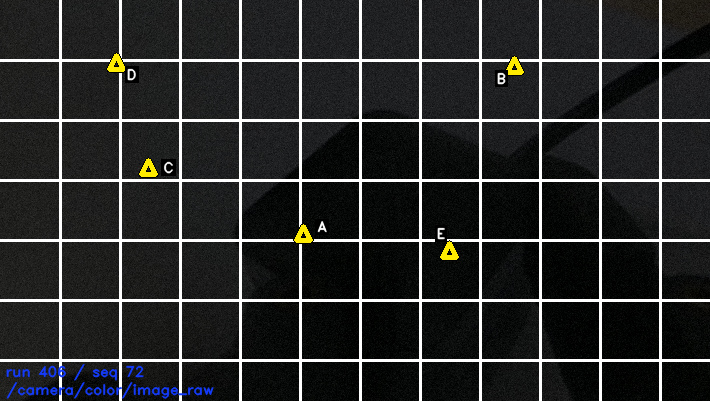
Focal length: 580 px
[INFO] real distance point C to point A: 13.6 centimeters
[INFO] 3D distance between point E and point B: 16.5 centimeters
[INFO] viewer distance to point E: 12.7 centimeters
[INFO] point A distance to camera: 13.7 centimeters
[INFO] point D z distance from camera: 30.9 centimeters
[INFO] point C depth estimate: 25.0 centimeters
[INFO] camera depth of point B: 26.5 centimeters
